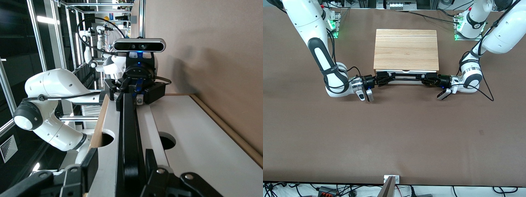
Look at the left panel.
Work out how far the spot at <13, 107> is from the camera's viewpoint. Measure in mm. 1361 millimetres
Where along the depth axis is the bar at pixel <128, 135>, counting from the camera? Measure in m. 0.166 metres
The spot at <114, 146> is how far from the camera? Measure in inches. 7.5 inches
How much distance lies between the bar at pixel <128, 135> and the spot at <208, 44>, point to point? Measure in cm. 24.7 centimetres
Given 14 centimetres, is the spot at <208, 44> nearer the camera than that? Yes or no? no
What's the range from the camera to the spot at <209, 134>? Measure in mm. 223 millimetres
